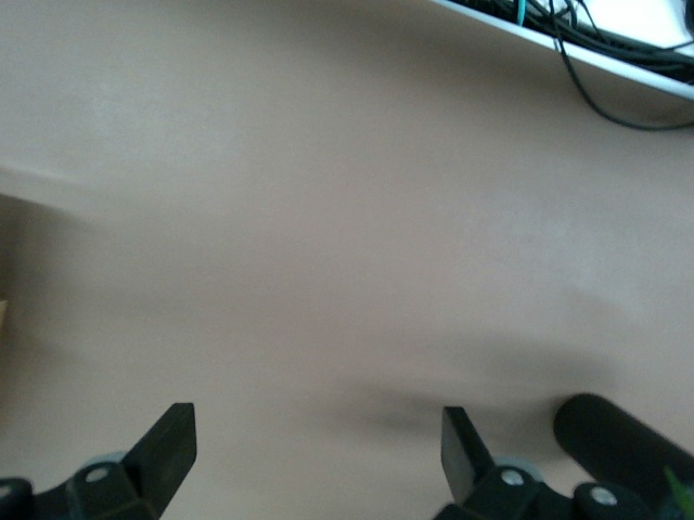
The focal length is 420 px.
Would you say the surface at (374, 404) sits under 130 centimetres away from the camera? Yes.
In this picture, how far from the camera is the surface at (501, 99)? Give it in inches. 20.8 inches.
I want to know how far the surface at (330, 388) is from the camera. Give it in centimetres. 55.8 centimetres.
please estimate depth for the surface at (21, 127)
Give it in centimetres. 49.8 centimetres.
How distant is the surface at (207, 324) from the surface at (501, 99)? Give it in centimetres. 47.1 centimetres.
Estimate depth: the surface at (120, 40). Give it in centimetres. 49.2 centimetres.
